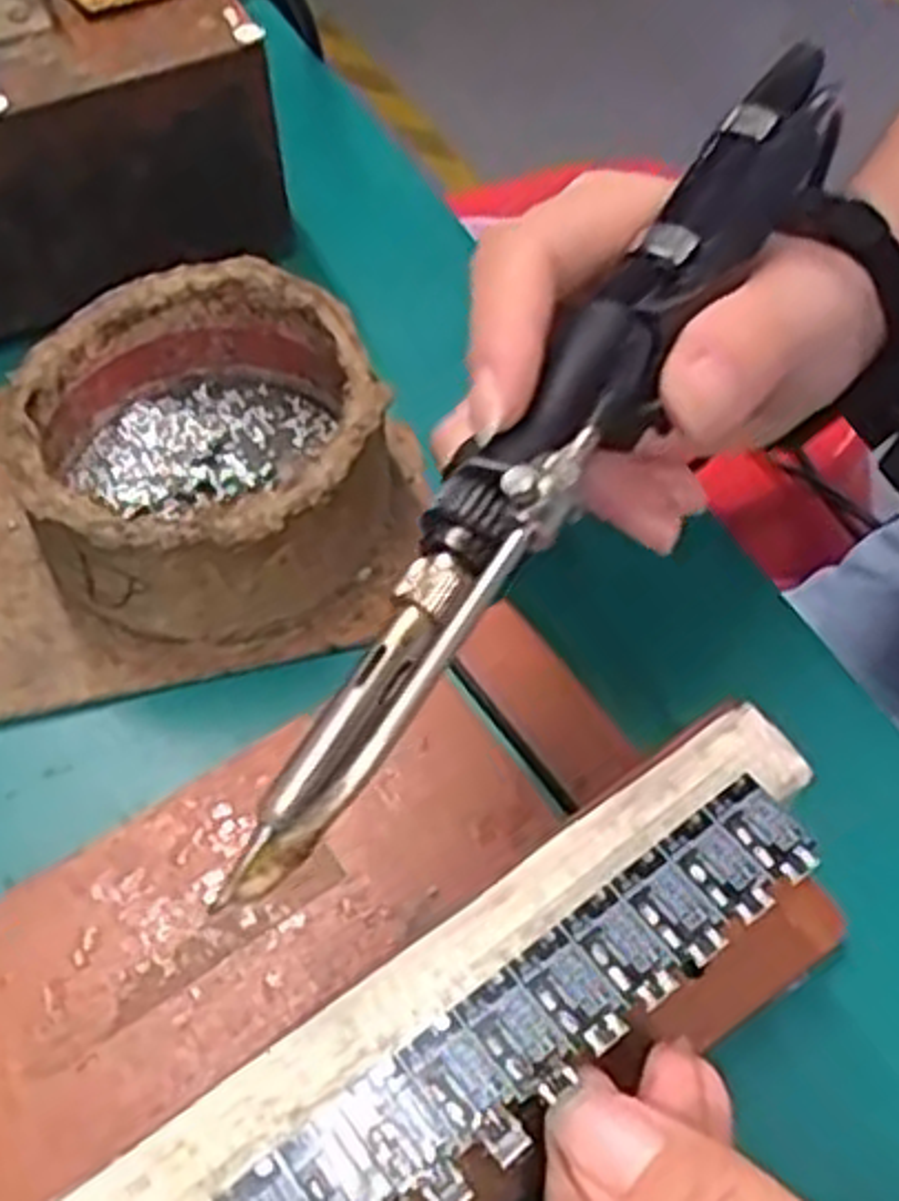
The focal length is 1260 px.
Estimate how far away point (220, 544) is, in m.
0.271
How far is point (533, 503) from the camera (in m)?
0.217
